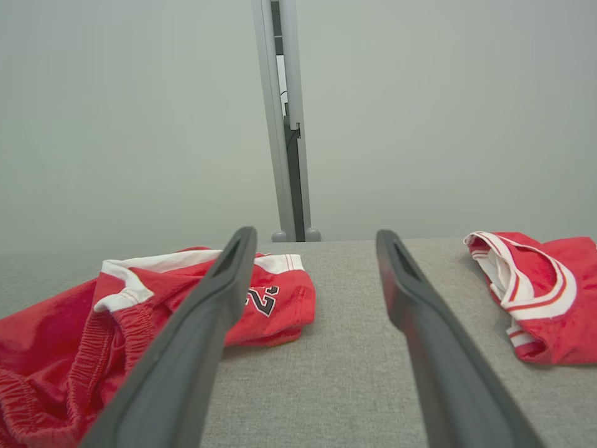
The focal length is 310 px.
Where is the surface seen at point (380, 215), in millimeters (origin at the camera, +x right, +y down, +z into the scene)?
(203, -22, 740)

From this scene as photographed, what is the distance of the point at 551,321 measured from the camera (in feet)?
0.73

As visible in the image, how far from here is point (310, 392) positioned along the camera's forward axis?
0.22 metres

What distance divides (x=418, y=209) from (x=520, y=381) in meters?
0.55

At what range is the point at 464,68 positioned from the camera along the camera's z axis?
585 mm

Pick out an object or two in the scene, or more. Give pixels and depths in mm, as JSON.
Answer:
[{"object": "jersey", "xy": [594, 299], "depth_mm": 244}, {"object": "garment", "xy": [109, 318], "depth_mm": 204}]

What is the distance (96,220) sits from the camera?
32.50 inches

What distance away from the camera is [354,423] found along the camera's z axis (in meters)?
0.20

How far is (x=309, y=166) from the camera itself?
2.353ft

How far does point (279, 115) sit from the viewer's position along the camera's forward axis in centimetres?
67.7

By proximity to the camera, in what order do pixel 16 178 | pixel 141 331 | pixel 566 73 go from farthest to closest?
pixel 16 178, pixel 566 73, pixel 141 331

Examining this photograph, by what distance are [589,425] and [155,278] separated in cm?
32.4

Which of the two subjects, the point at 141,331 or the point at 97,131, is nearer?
the point at 141,331

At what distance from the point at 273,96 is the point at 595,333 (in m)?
0.64

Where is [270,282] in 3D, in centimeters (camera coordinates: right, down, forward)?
(-2.7, 5.6, 29.3)

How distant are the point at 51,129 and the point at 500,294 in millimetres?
949

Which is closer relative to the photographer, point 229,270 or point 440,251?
point 229,270

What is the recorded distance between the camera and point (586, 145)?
0.60 metres
